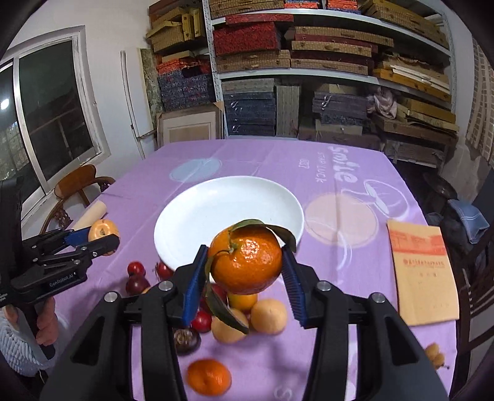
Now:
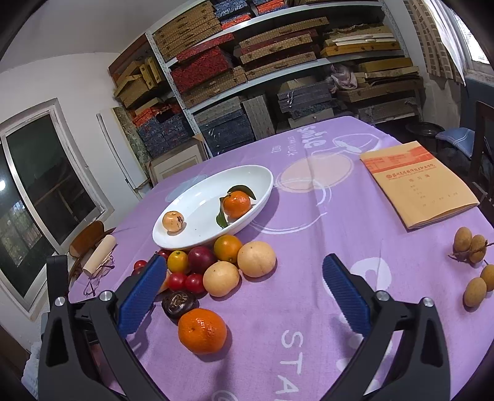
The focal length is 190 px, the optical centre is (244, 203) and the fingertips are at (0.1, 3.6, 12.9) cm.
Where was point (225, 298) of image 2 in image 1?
[229, 345]
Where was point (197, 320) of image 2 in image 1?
[210, 375]
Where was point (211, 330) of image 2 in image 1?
[220, 385]
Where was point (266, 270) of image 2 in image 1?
[276, 330]
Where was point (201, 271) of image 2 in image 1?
[209, 311]
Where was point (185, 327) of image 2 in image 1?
[197, 378]
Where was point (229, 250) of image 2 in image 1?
[245, 303]
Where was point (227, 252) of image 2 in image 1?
[242, 304]
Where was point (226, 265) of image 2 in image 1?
[237, 314]
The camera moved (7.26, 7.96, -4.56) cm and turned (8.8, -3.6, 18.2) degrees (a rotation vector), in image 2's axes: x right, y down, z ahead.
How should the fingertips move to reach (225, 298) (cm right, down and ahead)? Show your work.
Same point in image 1: (229, 345)
Lens distortion: too large to triangulate
Estimated depth ≈ 20.0 cm
Right of the camera ≈ -2.2 cm
Down from the camera ≈ 11.1 cm
From the fingertips = (right, down, depth) - fingertips = (-2.2, 11.1, 20.0) - (0.1, 3.6, 12.9) = (-2.3, 7.5, 7.1) cm
Would the fingertips close on that exact spot? no
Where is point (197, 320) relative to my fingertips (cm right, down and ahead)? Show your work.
Same point in image 1: (210, 375)
Lens distortion: too large to triangulate
Estimated depth ≈ 14.3 cm
Right of the camera ≈ -4.1 cm
Down from the camera ≈ 10.5 cm
From the fingertips = (right, down, depth) - fingertips = (-4.1, 10.5, 14.3) - (0.1, 3.6, 12.9) = (-4.2, 6.9, 1.4) cm
Would the fingertips close on that exact spot? no
